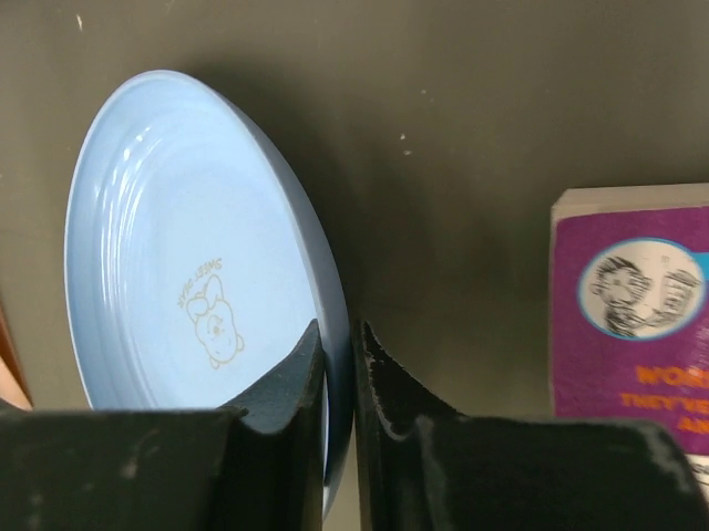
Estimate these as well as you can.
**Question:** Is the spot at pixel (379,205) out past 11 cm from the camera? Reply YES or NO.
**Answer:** YES

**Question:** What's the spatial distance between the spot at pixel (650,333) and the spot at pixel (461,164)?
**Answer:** My estimate is 6.9 cm.

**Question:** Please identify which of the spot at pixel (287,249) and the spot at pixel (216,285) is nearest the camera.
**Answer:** The spot at pixel (287,249), by the look of it.

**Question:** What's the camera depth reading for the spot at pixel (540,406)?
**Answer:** About 14.1 cm from the camera.

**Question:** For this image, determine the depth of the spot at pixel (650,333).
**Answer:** The camera is 9.2 cm from the spot at pixel (650,333).

